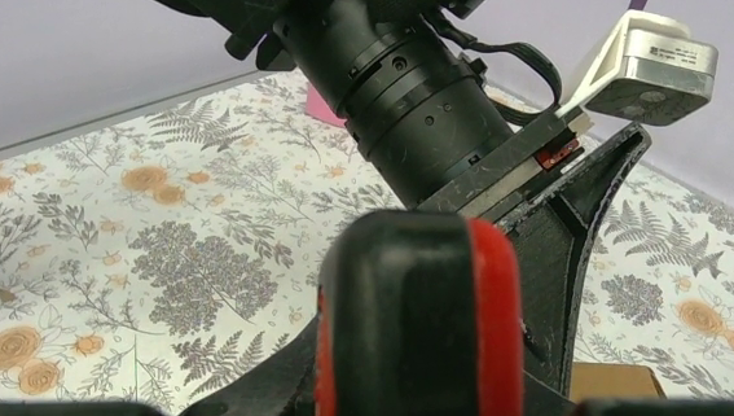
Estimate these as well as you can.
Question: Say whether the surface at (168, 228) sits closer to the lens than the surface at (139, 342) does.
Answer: No.

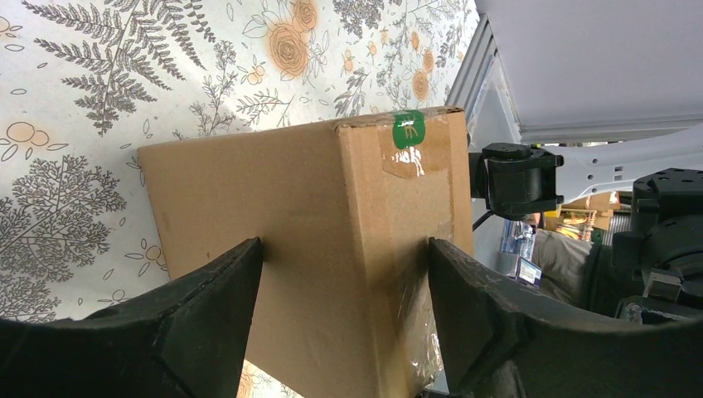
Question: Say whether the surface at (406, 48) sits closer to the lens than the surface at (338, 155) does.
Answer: No.

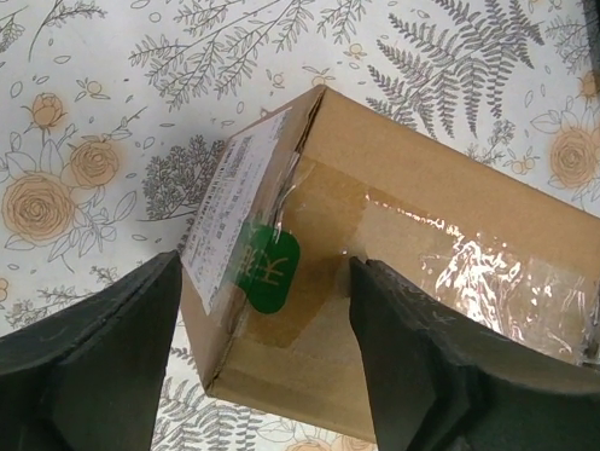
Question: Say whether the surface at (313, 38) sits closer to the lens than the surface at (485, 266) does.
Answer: No.

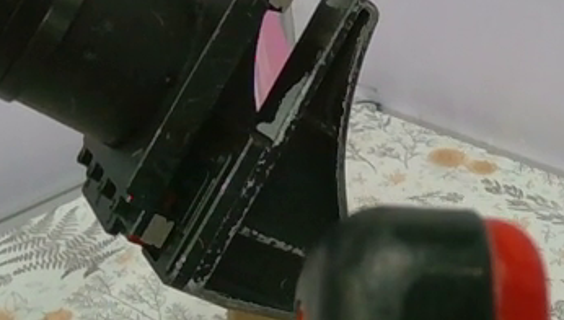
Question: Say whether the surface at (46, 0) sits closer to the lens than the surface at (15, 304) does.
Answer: Yes.

